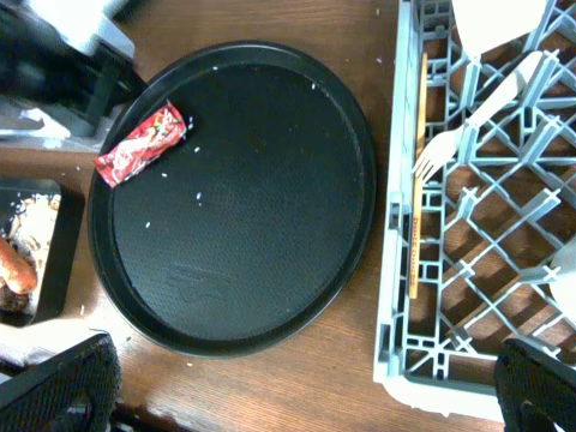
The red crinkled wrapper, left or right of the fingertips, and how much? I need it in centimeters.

17.6 cm to the left

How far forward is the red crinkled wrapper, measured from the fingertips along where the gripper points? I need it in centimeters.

40.0 cm

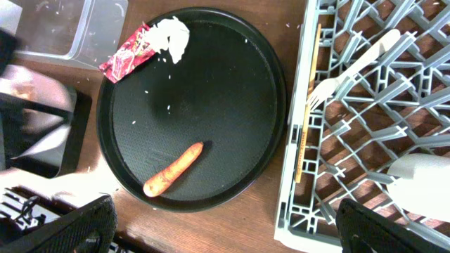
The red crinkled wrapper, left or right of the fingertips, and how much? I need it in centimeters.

16.9 cm to the left

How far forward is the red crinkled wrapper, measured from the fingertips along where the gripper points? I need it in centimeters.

37.7 cm

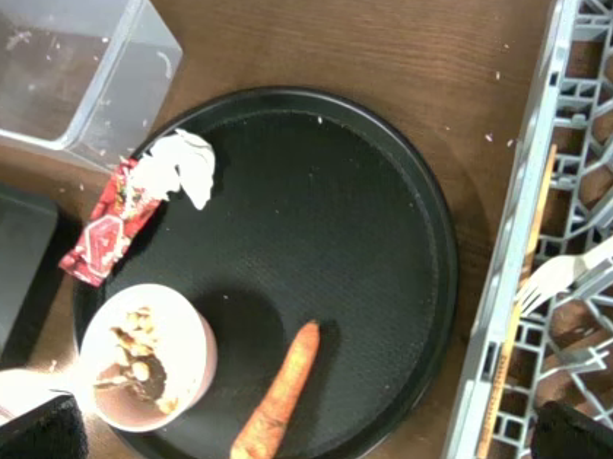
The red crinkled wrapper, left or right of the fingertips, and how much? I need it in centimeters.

19.5 cm to the left

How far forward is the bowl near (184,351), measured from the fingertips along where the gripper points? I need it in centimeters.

25.7 cm

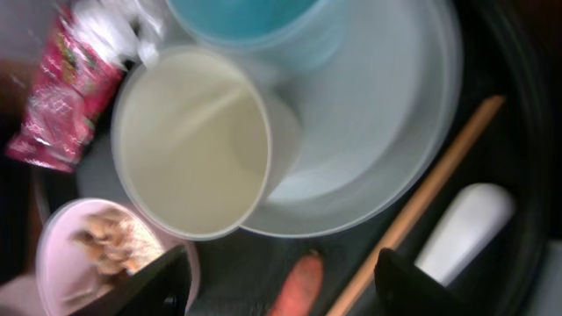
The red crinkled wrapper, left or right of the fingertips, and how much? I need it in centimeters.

15.7 cm to the left

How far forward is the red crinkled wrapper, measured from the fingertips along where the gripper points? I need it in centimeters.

15.1 cm

